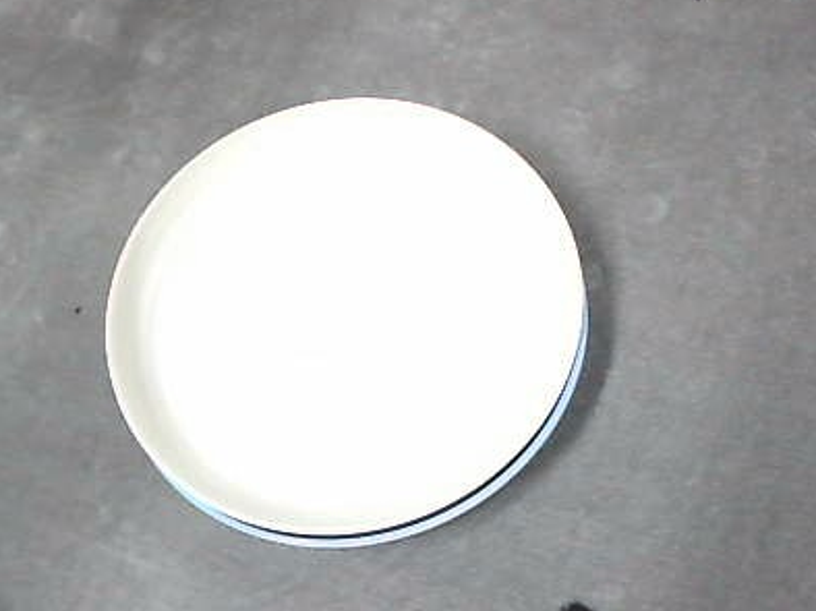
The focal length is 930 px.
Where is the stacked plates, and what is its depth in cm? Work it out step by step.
Pixel: (344, 313)
Edges: (115, 389), (579, 257)
Span in pixels = sqrt((579 - 115)^2 + (389 - 257)^2) = 482 px
Actual span ≈ 20.8 cm
Depth = focal length * actual span / span in pixels = 930 * 20.8 / 482 = 40.1 cm
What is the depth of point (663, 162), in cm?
42.6
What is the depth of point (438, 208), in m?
0.43
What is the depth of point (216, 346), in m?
0.43
